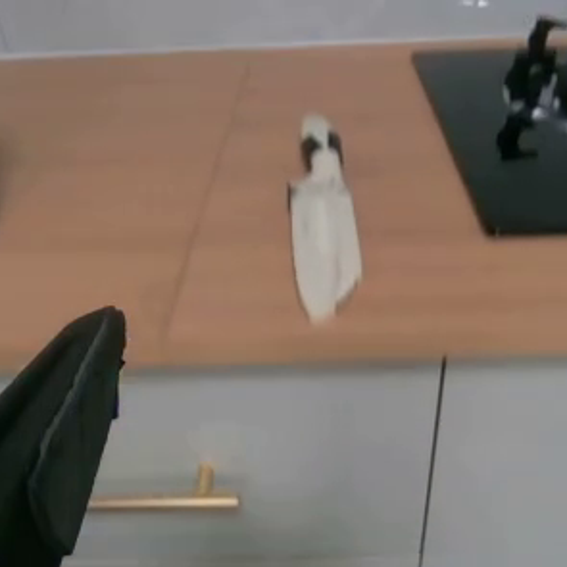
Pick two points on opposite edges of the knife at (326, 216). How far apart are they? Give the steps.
Physical size ≈ 4.1 cm
Edge pixels: (291, 221), (354, 213)
Apparent size = √((354 - 291)² + (221 - 213)²) = 64 px
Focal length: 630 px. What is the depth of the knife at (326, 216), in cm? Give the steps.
Distance = focal length · physical size / apparent size = 630 · 4.1 / 64 = 40.4 cm
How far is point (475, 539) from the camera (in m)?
0.49
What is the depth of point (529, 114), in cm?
55.9
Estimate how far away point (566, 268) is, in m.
0.37
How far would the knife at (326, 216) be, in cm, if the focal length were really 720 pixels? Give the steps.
Distance = focal length · physical size / apparent size = 720 · 4.1 / 64 = 46.1 cm
